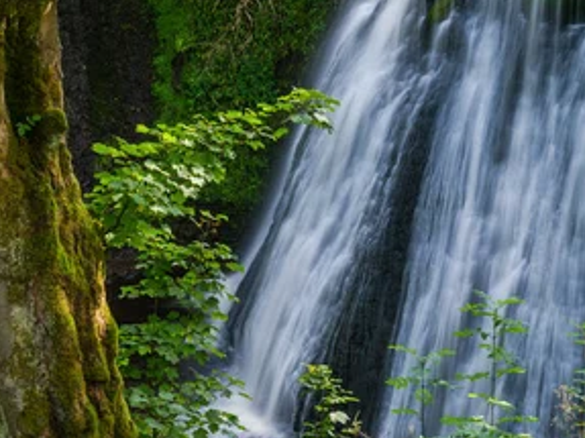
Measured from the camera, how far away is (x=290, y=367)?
29.8 feet

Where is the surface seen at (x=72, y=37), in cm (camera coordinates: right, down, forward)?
(-352, -294, 1303)

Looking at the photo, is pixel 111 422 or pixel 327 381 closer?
pixel 111 422

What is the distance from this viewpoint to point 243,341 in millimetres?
9893

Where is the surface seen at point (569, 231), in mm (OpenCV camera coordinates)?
(2879, 132, 7972)

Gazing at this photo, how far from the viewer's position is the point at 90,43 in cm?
1311

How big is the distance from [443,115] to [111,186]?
5.97 metres

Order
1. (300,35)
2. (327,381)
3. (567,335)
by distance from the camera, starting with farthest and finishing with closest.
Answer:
(300,35) > (567,335) > (327,381)

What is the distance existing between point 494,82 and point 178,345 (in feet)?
19.3

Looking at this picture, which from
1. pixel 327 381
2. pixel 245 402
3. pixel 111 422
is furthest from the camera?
pixel 245 402

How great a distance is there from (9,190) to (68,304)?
49 centimetres

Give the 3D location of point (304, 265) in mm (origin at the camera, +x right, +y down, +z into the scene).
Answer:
(164, 560, 9700)

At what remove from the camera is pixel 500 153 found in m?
8.62

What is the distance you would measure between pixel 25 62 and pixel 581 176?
6394mm

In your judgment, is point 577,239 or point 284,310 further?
point 284,310

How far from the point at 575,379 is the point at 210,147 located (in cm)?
453

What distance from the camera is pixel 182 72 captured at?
13.0 m

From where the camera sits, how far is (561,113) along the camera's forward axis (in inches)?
329

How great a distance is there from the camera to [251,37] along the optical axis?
481 inches

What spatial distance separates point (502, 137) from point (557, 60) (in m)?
1.08

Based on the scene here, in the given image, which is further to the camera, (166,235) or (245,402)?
(245,402)

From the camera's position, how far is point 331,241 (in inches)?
379

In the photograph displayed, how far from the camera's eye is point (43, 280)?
10.1ft
